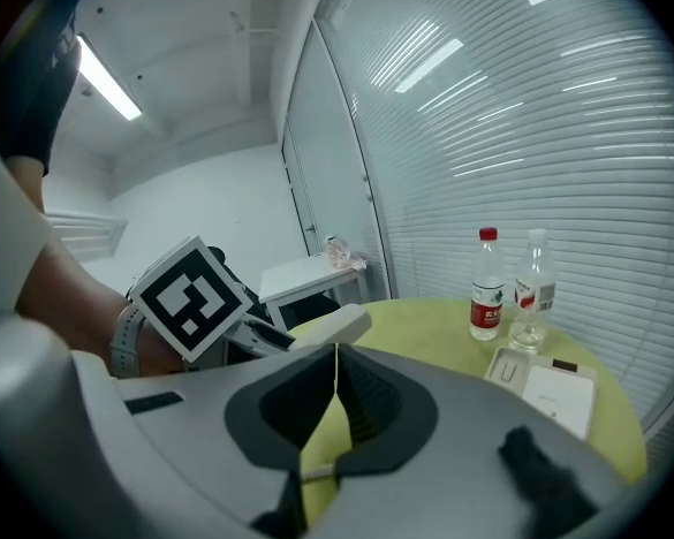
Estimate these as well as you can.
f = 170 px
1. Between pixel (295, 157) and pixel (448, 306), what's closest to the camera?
pixel (448, 306)
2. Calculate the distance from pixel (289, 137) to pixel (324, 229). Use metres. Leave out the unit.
1.24
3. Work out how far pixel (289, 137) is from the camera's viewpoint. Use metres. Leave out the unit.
1.66
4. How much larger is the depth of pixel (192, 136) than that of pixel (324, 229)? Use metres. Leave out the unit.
0.25
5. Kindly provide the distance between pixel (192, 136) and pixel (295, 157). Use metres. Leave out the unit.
1.96
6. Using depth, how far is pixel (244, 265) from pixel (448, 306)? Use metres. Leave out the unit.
2.61
